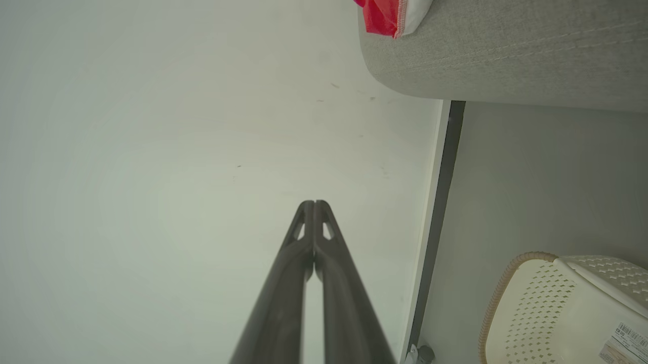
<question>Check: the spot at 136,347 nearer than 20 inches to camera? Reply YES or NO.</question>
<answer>NO</answer>
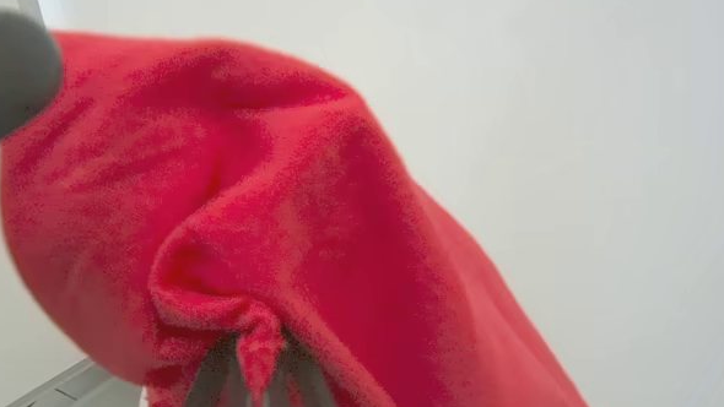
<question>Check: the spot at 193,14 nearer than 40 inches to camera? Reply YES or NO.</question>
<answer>YES</answer>
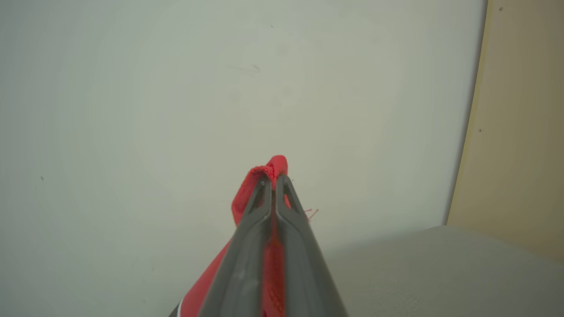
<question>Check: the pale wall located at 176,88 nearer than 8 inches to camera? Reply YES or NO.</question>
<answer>NO</answer>
